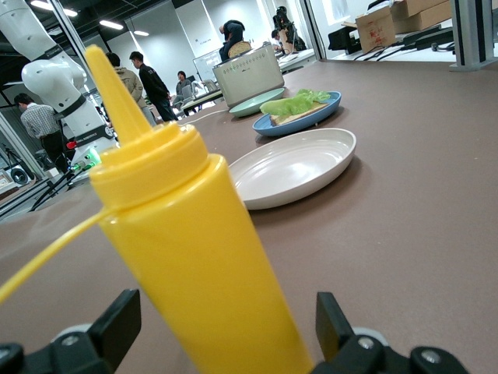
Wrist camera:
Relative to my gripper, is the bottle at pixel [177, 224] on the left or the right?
left

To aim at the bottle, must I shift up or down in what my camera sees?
up

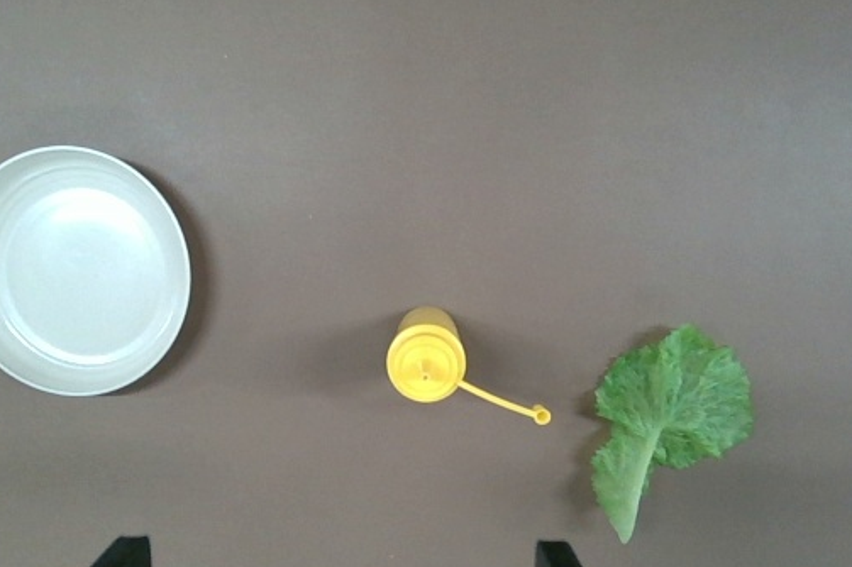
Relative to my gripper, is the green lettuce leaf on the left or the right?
right

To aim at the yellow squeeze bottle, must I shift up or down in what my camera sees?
up

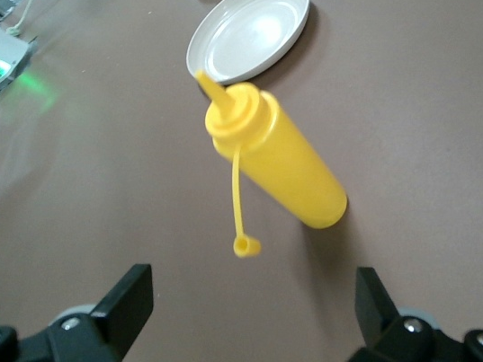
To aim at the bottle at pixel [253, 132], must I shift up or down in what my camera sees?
up

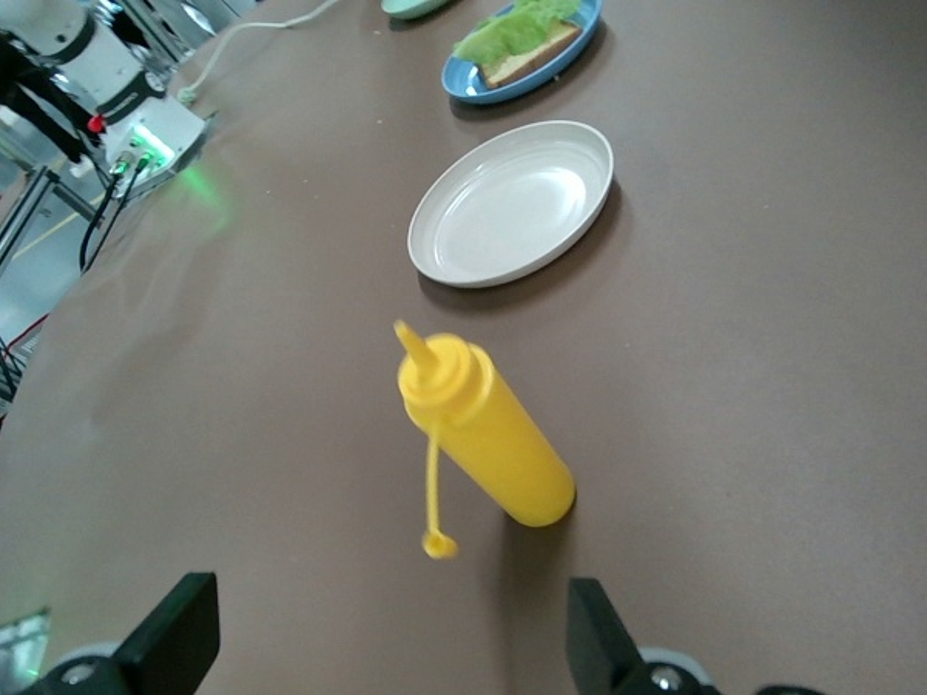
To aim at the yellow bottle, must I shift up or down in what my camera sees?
up

